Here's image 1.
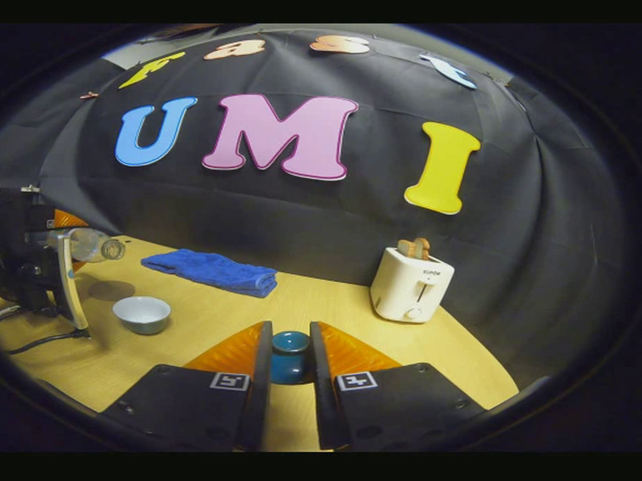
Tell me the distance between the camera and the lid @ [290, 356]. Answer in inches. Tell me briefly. Somewhere near 4.2 inches.
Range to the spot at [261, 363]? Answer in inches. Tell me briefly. Roughly 3.1 inches.
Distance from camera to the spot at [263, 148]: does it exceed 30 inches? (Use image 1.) no
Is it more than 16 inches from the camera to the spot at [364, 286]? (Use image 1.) yes
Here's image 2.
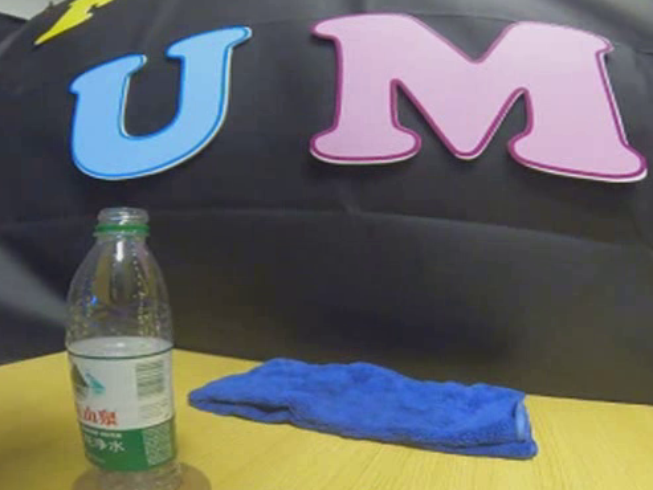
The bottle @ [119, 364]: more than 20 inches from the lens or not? no
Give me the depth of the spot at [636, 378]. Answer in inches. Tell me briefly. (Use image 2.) Looks like 14.2 inches.
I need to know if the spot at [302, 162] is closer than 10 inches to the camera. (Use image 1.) no
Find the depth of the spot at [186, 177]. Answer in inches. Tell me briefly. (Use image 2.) About 21.2 inches.
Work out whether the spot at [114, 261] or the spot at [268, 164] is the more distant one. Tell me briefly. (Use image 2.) The spot at [268, 164].
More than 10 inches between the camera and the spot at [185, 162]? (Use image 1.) yes
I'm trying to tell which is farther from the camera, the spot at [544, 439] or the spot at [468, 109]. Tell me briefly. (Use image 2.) The spot at [468, 109], by depth.
